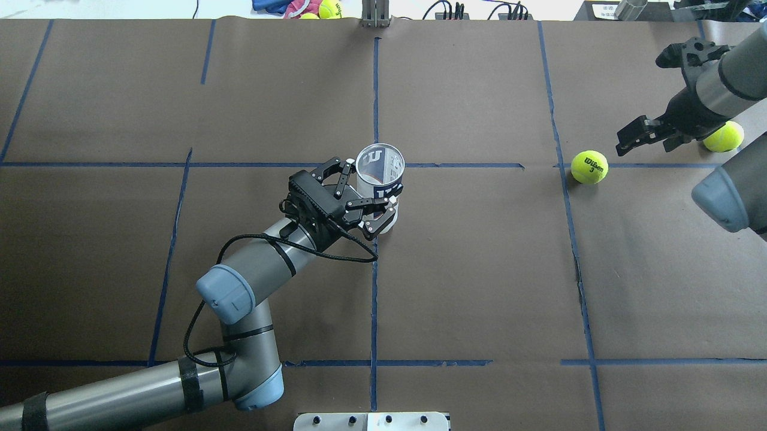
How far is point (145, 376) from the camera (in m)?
0.56
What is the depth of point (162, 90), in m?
0.97
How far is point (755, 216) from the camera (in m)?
0.51
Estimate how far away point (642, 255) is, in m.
0.83
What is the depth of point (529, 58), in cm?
99.9
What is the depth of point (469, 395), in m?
0.74
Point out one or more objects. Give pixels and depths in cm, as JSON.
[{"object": "small metal cup", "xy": [625, 8], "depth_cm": 107.4}, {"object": "pink cloth", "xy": [293, 7], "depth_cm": 116.7}, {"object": "aluminium frame post", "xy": [375, 13], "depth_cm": 99.1}, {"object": "blue cloth", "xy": [279, 6], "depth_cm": 117.3}, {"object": "black power strip", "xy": [441, 11], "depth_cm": 114.3}]
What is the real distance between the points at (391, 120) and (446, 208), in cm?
24.0
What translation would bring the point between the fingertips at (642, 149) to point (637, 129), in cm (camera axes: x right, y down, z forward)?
-6.3, -1.8, -9.2
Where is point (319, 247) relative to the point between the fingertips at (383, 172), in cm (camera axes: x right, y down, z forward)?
-9.0, 11.6, -9.7
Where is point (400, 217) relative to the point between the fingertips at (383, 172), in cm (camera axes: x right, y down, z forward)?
3.4, 7.5, 16.5
